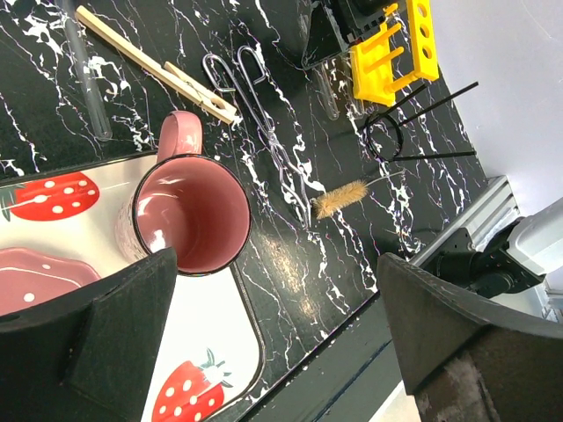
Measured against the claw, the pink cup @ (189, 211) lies left.
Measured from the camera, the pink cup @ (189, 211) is 34 cm away.
